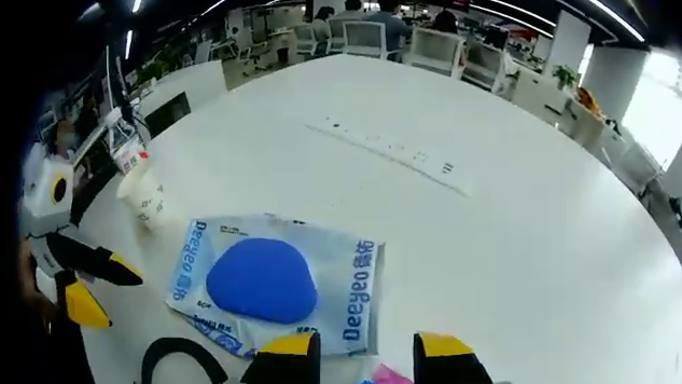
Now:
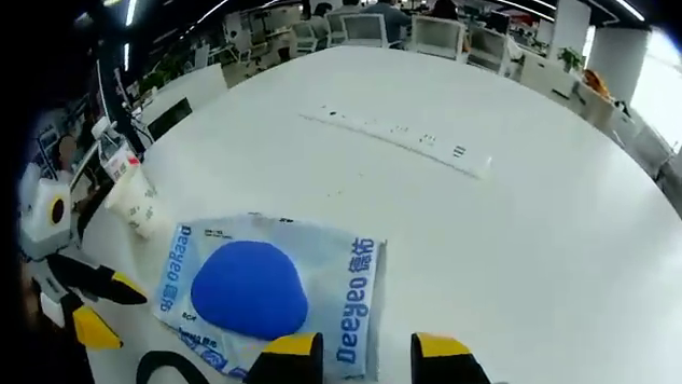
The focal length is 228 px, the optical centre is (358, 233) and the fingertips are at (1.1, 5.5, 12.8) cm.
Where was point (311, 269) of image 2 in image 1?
[320, 265]
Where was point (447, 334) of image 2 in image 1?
[447, 333]
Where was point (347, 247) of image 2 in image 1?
[351, 247]
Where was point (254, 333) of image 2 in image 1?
[270, 318]
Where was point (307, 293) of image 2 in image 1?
[317, 285]
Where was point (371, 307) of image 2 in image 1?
[373, 295]
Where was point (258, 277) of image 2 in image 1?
[273, 270]
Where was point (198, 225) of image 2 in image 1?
[213, 222]
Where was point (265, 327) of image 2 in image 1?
[279, 313]
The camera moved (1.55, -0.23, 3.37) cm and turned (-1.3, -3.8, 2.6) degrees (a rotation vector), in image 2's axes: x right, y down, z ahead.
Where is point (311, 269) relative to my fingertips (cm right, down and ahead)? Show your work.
Match in image 1: (320, 265)
Lens distortion: small
Corrected for the turn = (320, 265) rotated by (1.3, 3.8, -2.6) degrees = (337, 261)
Parallax in x = 337 − 311 = 26 px
Pixels from centre = 337 − 358 = -21 px
Depth = (focal length × move right − pixels from centre × move ahead) ÷ parallax = (228 × 1.55 − (-21) × 3.37) ÷ 26 = (353.4 − (-70.77)) ÷ 26 = 424.17 ÷ 26 = 16.3 cm
Right of the camera = (x − centre x) × depth ÷ focal length = (311 − 358) × 16.3 ÷ 228 = -3.4 cm
Down from the camera = (y − centre y) × depth ÷ focal length = (269 − 233) × 16.3 ÷ 228 = 2.6 cm
From the fingertips = (right, down, depth) − fingertips = (-3.4, 2.6, 16.3) − (1.1, 5.5, 12.8) = (-4.5, -2.9, 3.5) cm
Between the fingers? no
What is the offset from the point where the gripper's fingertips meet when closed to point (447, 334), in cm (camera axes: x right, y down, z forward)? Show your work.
Match in image 1: (447, 333)
Lens distortion: too large to triangulate
Depth ≈ 14.3 cm
Right of the camera ≈ 6.4 cm
Down from the camera ≈ 7.2 cm
From the fingertips = (right, down, depth) − fingertips = (6.4, 7.2, 14.3) − (1.1, 5.5, 12.8) = (5.3, 1.7, 1.5) cm
Between the fingers? no
